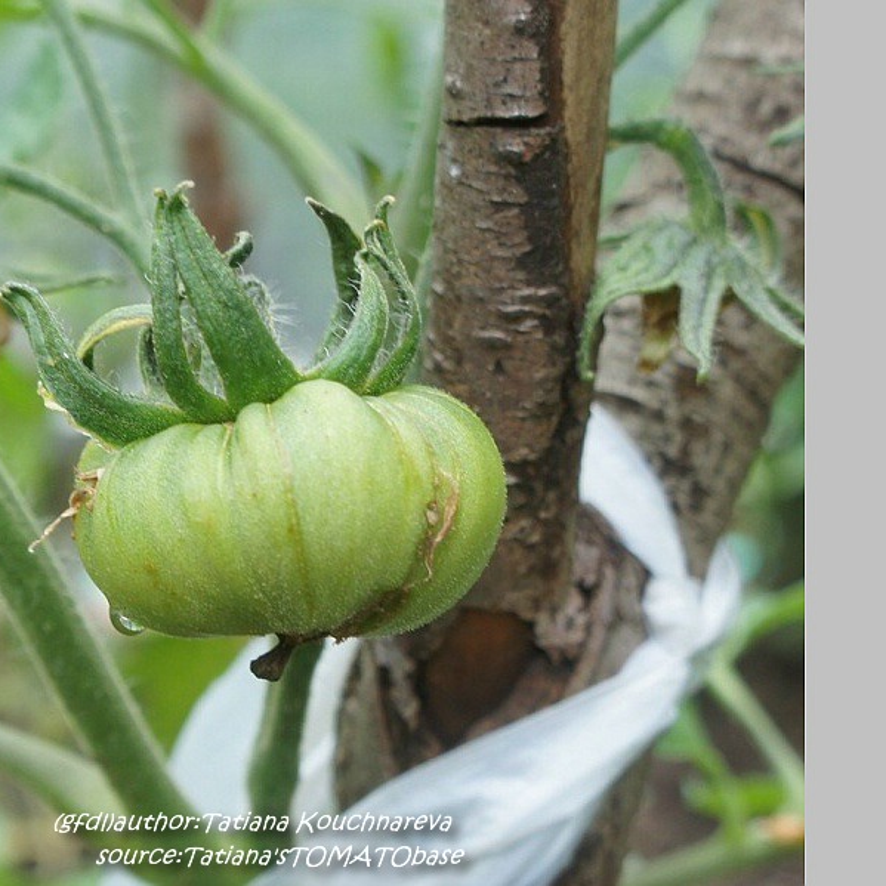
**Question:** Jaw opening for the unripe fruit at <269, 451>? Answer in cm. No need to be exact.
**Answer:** ~5 centimeters

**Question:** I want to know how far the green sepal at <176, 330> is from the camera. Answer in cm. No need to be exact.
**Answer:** ~21 centimeters

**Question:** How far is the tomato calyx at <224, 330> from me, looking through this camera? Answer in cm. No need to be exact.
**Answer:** ~21 centimeters

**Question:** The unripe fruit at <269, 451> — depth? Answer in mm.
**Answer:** ~209 millimeters

